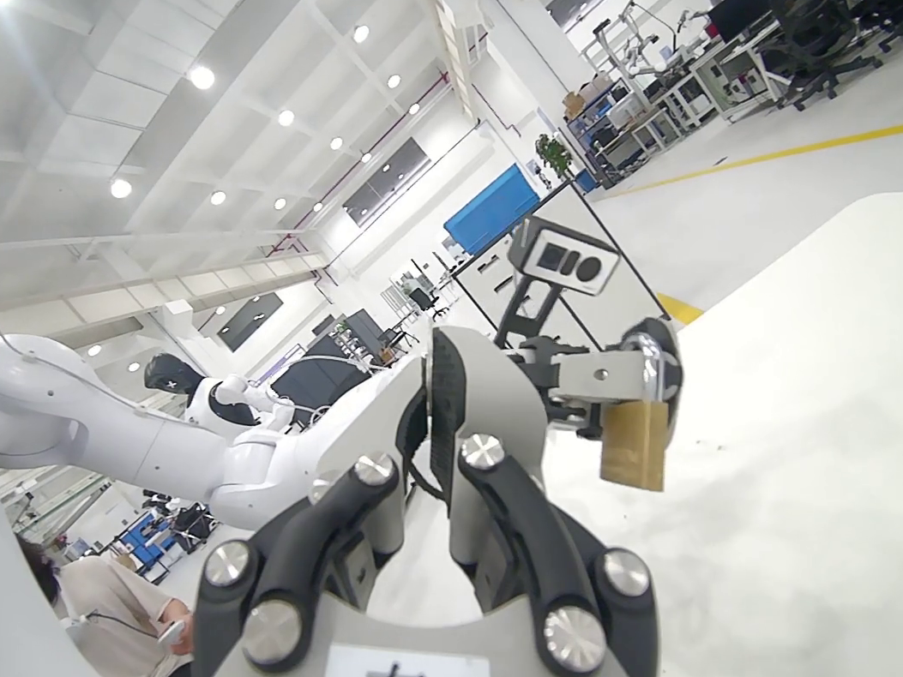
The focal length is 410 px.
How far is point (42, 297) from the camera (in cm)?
392.0
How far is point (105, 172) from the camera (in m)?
3.421
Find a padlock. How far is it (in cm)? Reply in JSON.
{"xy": [634, 444], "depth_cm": 16.1}
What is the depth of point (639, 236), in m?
3.343
